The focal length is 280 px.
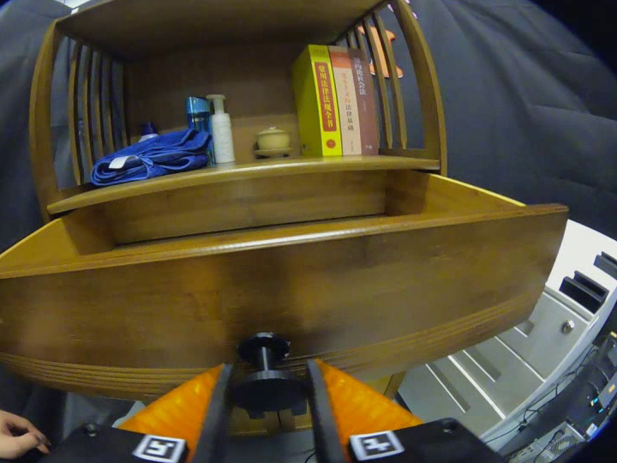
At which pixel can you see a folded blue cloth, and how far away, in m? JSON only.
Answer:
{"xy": [153, 155], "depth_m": 0.348}

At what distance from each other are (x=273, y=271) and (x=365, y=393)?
0.07 metres

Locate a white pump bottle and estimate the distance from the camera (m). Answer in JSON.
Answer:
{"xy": [221, 131], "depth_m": 0.546}

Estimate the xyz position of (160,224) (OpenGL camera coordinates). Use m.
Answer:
(-0.233, 0.017, -0.403)

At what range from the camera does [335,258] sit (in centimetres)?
12.6

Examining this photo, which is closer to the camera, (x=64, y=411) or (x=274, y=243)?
(x=274, y=243)

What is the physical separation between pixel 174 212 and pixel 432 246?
384 millimetres

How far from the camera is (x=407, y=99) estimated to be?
0.91m

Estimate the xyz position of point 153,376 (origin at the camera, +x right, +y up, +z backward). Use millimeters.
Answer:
(-91, -100, -128)

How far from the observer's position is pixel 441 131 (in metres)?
0.33

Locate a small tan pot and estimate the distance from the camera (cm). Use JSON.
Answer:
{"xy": [272, 141], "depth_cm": 54.4}

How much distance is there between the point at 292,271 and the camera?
0.406 feet

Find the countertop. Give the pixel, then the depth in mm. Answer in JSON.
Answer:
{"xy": [246, 176], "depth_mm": 295}

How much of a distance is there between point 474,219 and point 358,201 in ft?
1.07

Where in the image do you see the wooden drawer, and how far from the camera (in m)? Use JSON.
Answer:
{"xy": [263, 287], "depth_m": 0.123}

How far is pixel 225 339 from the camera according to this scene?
0.425 ft

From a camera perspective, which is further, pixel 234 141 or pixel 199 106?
pixel 234 141

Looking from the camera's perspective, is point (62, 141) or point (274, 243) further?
point (62, 141)

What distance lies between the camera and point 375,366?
0.15 meters

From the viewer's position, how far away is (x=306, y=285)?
0.13 meters

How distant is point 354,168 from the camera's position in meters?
0.33

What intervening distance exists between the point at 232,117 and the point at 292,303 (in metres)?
0.59
